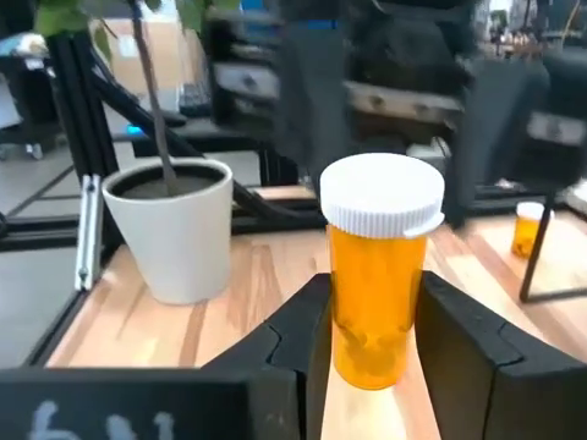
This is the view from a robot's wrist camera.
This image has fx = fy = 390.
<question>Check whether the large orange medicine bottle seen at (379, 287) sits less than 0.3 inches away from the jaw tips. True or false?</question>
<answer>false</answer>
